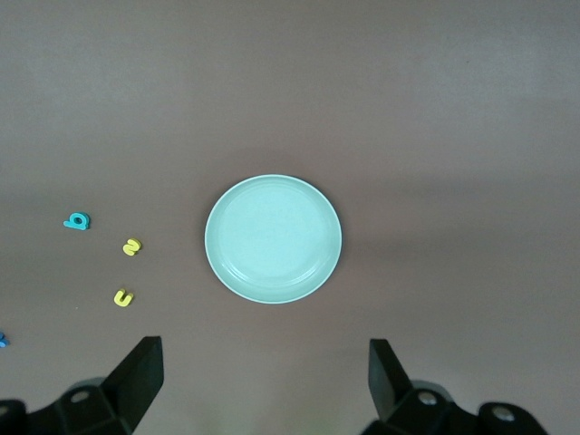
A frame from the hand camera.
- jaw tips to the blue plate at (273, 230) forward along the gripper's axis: 366 mm
